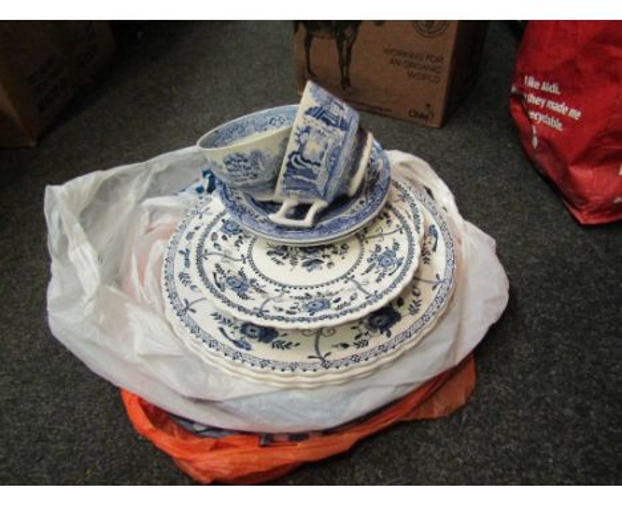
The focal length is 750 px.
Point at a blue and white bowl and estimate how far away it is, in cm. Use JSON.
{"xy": [250, 149], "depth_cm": 58.4}
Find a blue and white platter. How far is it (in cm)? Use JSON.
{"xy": [309, 344], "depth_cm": 60.4}
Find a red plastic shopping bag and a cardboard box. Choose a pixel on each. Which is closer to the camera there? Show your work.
Red plastic shopping bag: pixel (297, 449), depth ≈ 60.4 cm
Cardboard box: pixel (392, 64), depth ≈ 92.0 cm
Depths: 60.4 < 92.0
Answer: red plastic shopping bag
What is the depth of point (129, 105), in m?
1.073
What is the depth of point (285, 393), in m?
0.597
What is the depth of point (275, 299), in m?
0.601
